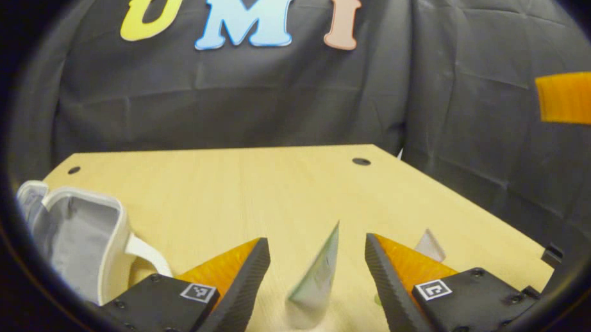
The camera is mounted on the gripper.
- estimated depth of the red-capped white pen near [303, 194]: Not in frame.
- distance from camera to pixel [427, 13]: 56.6 cm.
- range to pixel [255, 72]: 76.0 cm.
